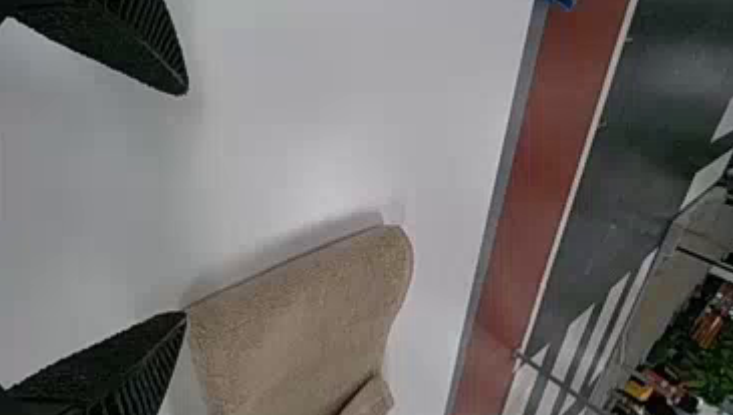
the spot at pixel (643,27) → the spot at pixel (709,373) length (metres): 7.698
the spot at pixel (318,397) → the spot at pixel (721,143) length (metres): 7.192
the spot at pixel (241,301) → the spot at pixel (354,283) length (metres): 0.088
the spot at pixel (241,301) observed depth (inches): 10.7
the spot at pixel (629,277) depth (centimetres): 505.1
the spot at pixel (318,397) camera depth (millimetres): 369
